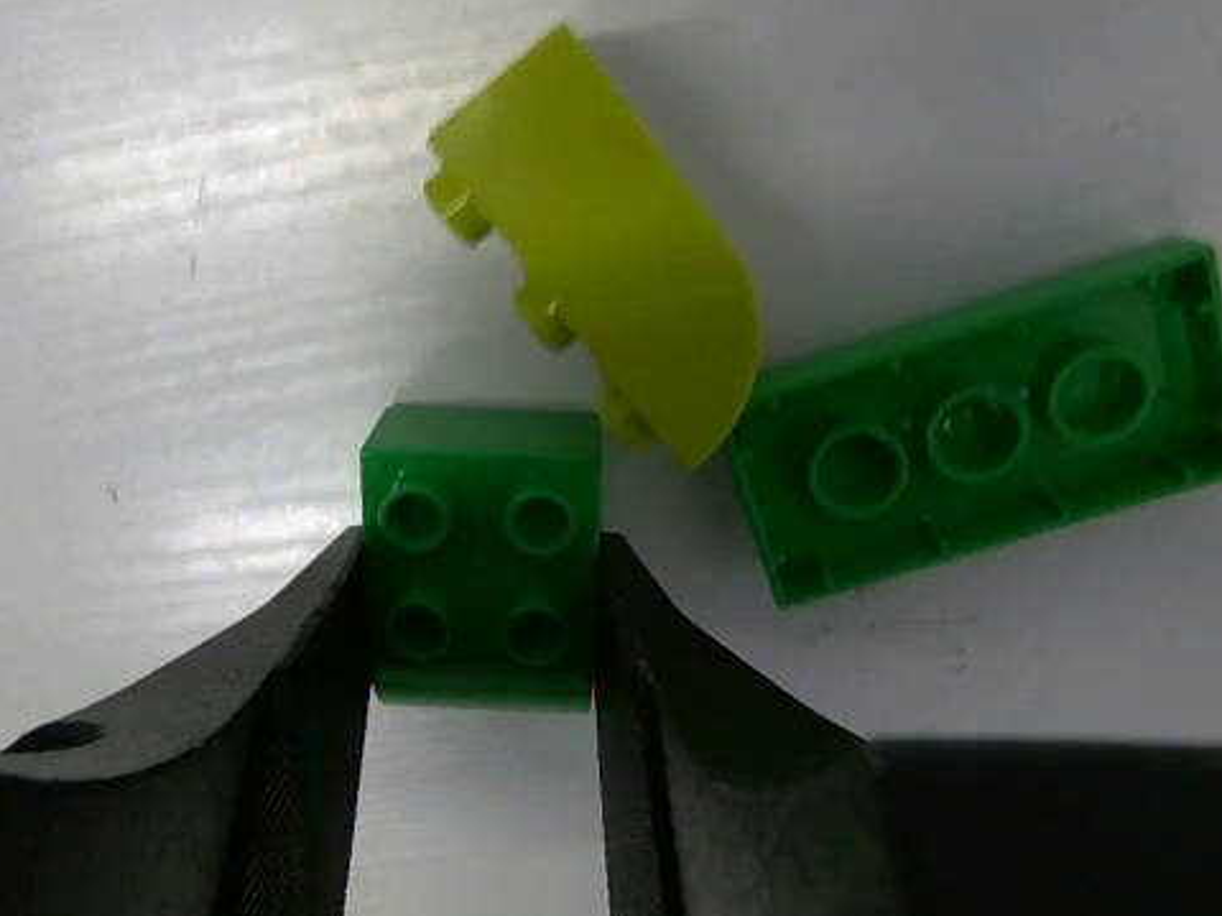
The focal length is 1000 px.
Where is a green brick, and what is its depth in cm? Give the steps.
Pixel: (1065, 399)
Endpoints: (958, 309), (1026, 533)
Span in the image = sqrt((1026 - 958)**2 + (533 - 309)**2) = 234 px
True span ~ 3.0 cm
Distance from the camera = focal length * true span / span in the image = 1000 * 3.0 / 234 = 12.8 cm
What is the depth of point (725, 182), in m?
0.127
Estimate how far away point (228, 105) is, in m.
0.130
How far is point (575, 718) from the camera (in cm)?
15.5
